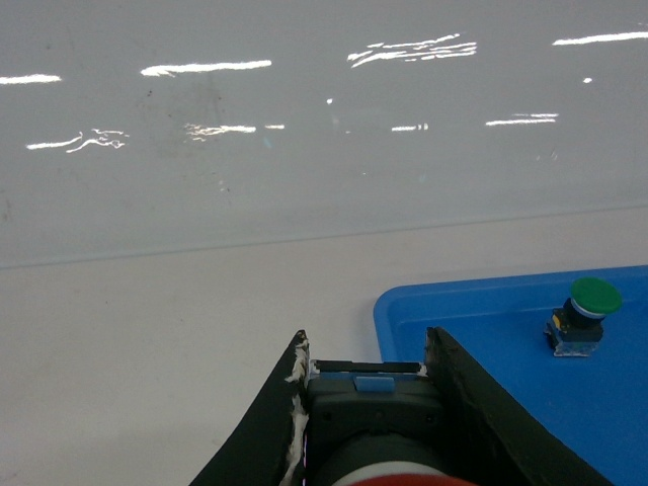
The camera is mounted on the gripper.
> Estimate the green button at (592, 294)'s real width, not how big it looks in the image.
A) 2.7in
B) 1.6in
B
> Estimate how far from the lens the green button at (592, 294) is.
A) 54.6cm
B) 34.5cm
B
